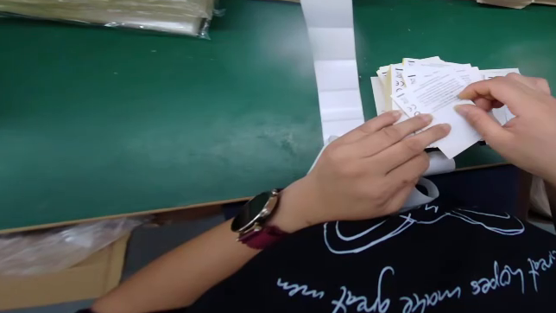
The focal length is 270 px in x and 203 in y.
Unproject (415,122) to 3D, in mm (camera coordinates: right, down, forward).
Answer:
(97, -30, 196)

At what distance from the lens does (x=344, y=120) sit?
28.9 centimetres

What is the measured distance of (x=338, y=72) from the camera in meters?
0.28

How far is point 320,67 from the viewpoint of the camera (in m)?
0.28

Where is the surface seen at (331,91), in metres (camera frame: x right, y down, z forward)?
(0.044, -0.085, 0.287)

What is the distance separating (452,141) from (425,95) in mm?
58

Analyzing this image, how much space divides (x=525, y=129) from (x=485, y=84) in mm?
55

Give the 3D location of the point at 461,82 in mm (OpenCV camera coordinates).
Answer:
(148, -81, 198)

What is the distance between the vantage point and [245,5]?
30.9 cm

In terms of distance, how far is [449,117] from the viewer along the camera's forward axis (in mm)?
201

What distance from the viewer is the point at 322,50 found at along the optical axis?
10.53 inches

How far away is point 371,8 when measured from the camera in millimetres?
279

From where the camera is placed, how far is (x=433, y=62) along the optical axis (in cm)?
24.2

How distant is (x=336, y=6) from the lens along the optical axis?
217mm
